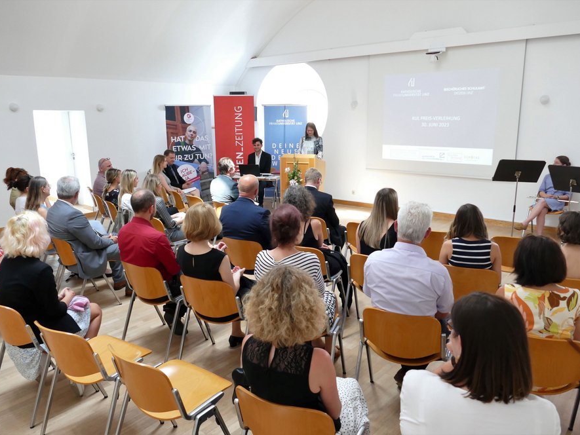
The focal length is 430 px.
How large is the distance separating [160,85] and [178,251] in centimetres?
747

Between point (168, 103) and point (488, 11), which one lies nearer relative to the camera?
point (488, 11)

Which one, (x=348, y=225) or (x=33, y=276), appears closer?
(x=33, y=276)

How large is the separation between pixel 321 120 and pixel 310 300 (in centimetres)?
926

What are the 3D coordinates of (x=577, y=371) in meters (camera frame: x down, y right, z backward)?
(0.79, 1.47, -2.19)

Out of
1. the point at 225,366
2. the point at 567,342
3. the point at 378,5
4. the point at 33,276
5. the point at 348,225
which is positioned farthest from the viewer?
the point at 378,5

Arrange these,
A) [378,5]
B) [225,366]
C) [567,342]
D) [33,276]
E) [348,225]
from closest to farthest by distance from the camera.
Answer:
[567,342], [33,276], [225,366], [348,225], [378,5]

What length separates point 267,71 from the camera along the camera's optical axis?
10707 mm

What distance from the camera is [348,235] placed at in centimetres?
481

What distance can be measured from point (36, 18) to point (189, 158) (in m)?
3.91

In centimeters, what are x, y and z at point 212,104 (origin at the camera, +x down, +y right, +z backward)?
(-292, -200, -1098)

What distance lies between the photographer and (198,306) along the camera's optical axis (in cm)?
313

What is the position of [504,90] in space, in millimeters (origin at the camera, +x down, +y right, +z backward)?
(-2217, 3740, -7447)

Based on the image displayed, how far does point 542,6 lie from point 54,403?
333 inches

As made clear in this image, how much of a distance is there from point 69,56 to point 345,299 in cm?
682

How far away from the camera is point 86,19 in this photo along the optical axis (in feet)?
23.2

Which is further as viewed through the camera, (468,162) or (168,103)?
(168,103)

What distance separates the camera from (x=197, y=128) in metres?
9.81

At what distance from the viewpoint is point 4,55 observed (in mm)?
6918

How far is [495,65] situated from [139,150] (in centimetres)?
730

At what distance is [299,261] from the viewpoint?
9.08 feet

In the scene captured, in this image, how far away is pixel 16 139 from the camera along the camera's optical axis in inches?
295

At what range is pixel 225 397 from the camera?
2.97 metres
